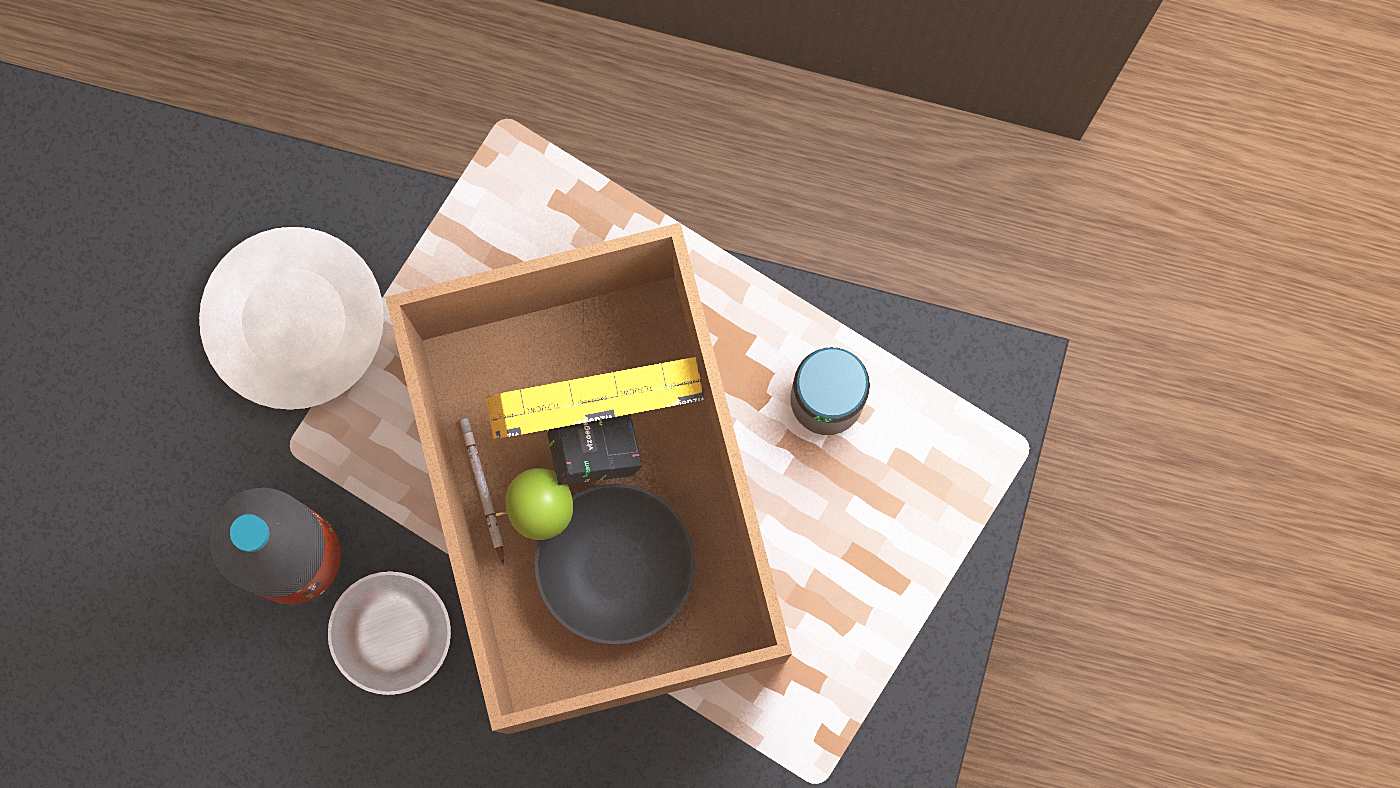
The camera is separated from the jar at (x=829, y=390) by 2.75 metres.
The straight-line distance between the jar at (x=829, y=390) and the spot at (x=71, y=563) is 0.72 metres.
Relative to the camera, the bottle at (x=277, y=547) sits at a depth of 2.59 metres.
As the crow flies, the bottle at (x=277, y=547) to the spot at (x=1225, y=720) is 1.36 metres.
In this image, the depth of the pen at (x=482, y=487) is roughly 2.86 metres.
